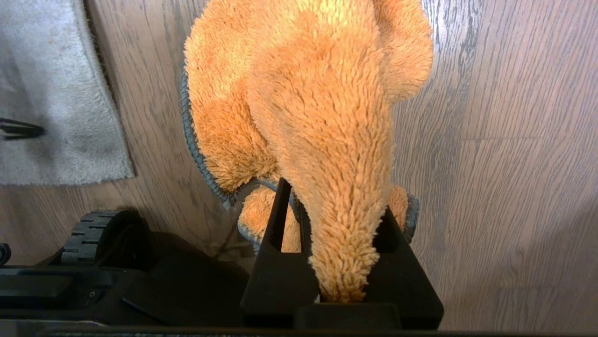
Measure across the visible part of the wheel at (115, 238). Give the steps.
Physical span ≈ 12.1 cm
Edge pixels: (70, 236), (148, 240)
Apparent span = √((148 - 70)² + (240 - 236)²) = 78 px
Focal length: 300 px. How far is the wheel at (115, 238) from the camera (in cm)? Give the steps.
Distance from the camera = focal length × physical span / apparent span = 300 × 12.1 / 78 = 46.5 cm
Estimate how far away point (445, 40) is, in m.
0.403
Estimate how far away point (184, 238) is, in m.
0.555
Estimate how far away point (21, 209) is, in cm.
54.1
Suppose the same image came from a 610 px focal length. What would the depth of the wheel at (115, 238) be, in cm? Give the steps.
Distance from the camera = focal length × physical span / apparent span = 610 × 12.1 / 78 = 94.6 cm
